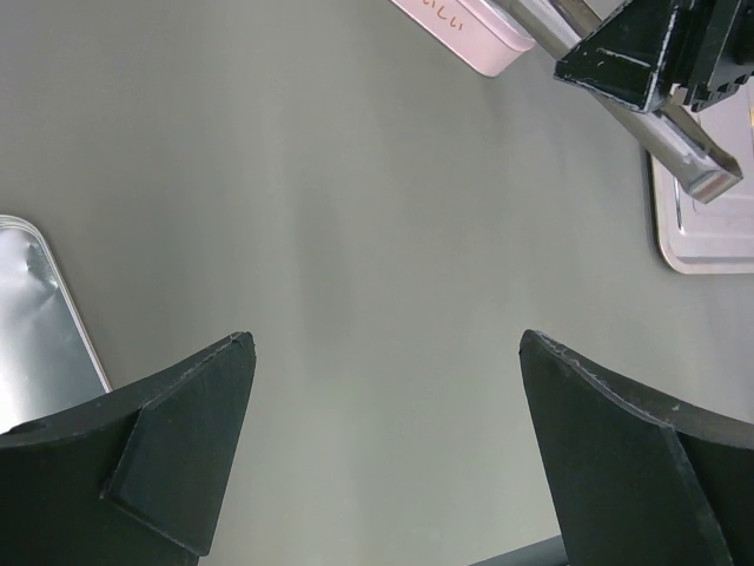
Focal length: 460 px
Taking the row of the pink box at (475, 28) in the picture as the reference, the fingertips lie below it.
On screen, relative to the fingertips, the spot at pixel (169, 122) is higher.
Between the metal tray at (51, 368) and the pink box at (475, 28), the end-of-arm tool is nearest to the metal tray.
